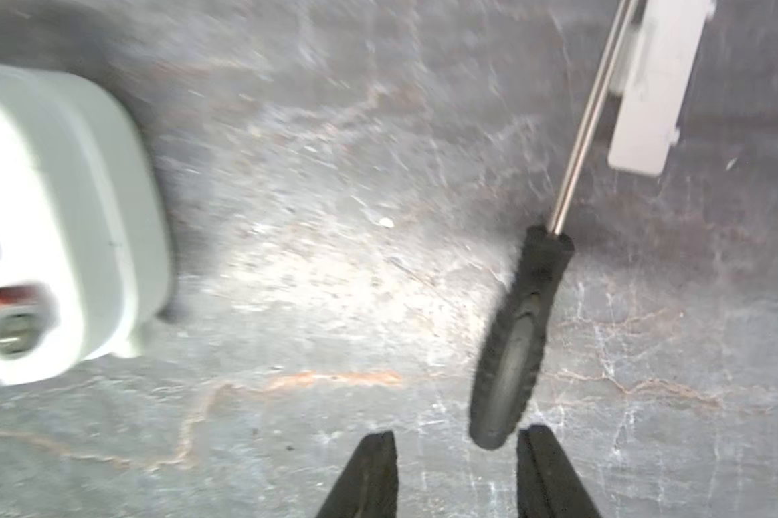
Please report the distance between the fingertips and the cover seen at [661, 59].
The distance separating the cover seen at [661, 59] from the fingertips is 11.6 cm.
Are my finger tips less than 11 cm off from the screwdriver seen at [511, 336]?
Yes
